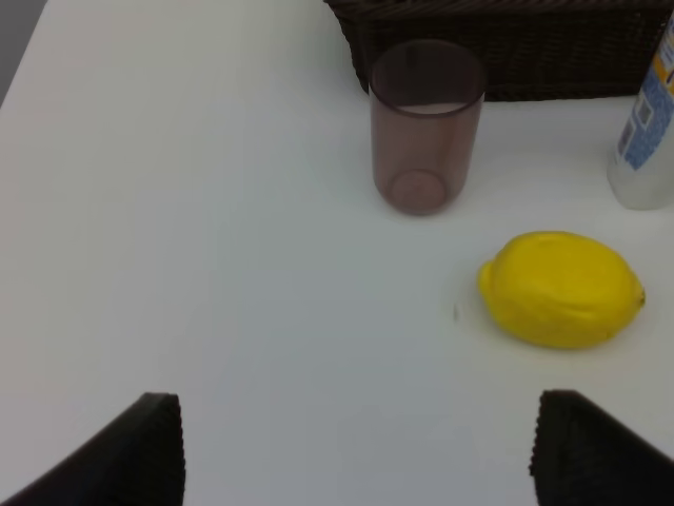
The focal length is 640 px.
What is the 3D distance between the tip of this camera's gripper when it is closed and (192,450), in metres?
0.241

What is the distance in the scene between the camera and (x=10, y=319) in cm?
38.3

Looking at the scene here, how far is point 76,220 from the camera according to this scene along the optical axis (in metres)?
0.427

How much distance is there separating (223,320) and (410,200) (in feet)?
0.466

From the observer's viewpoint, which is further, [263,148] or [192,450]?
[263,148]

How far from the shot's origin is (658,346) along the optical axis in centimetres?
37.7

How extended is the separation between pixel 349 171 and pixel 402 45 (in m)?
0.104

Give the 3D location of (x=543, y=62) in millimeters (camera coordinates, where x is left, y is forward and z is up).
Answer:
(-144, 460, 139)

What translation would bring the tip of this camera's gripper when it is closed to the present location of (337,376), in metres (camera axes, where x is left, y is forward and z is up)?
(0.007, 0.240, -0.038)

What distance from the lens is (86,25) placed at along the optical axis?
0.549 m

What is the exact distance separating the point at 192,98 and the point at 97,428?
0.265m

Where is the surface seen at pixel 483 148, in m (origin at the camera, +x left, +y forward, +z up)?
(-0.104, 0.472, 0.080)

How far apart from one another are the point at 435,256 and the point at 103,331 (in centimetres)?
20.8

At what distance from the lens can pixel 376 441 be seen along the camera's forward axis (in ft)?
1.122

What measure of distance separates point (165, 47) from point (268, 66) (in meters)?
0.089

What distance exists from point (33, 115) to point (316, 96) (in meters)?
0.213

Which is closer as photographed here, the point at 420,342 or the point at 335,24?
the point at 420,342

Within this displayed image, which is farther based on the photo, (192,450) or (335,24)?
(335,24)

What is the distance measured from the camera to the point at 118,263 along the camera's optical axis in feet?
1.337

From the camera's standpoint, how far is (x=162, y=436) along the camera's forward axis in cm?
10.9

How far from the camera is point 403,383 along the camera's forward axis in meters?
0.361

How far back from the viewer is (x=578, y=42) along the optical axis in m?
0.444

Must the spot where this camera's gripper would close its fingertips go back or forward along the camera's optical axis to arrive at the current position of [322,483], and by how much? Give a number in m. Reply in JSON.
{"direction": "forward", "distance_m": 0.205}

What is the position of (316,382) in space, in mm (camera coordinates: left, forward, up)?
(15, 361, -71)

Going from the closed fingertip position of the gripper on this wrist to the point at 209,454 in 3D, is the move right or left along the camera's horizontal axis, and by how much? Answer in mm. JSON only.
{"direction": "left", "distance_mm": 74}
